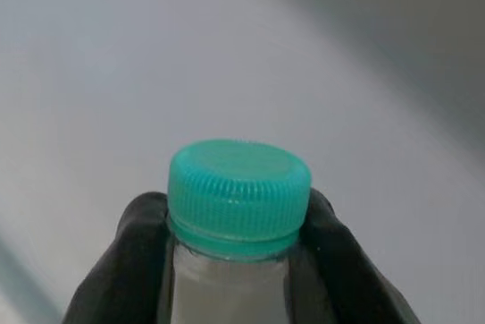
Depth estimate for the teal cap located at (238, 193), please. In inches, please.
2.6 inches
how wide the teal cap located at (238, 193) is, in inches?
1.1 inches
